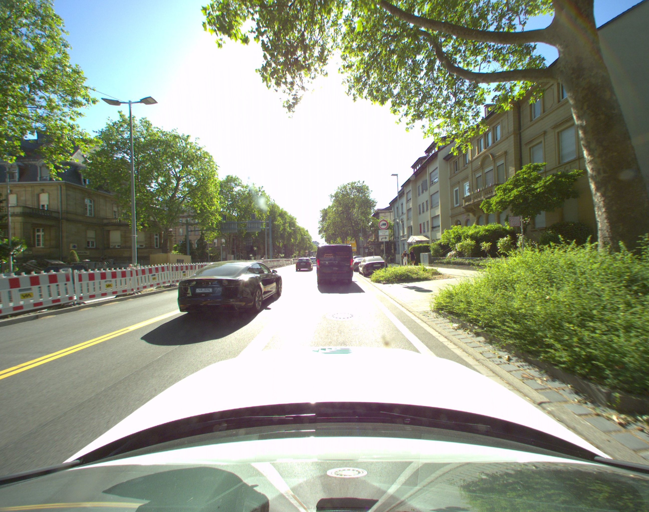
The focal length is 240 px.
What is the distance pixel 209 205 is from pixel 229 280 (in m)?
27.2

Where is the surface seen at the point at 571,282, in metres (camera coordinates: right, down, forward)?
(3.46, 0.39, 3.47)

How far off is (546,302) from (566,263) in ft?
4.04

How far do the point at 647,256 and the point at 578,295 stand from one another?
59.5 inches

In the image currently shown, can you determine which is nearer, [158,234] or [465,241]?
[465,241]

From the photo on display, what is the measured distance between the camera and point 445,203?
1092 inches

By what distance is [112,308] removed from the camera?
747cm

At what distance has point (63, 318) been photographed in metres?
6.41

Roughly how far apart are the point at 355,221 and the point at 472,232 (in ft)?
111

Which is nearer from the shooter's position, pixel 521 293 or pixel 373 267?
pixel 521 293

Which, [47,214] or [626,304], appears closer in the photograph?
[626,304]

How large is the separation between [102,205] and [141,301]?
3525 cm

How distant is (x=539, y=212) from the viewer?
43.7ft

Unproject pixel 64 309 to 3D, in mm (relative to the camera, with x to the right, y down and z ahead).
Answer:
(-7410, 1533, 6809)

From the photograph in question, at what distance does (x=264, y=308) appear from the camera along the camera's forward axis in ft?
23.7

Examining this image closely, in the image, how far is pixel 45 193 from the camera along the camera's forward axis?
28383 mm

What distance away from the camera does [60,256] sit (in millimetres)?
28089

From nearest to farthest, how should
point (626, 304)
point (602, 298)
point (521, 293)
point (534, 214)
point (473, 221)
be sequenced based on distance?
1. point (626, 304)
2. point (602, 298)
3. point (521, 293)
4. point (534, 214)
5. point (473, 221)

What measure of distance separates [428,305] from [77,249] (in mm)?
40527

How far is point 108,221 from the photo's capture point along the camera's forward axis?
32.9m

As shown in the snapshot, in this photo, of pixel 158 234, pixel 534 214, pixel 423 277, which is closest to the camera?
pixel 423 277

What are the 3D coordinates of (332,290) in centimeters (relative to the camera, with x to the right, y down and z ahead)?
(18, 159, 1103)

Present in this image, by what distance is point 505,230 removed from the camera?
1684cm
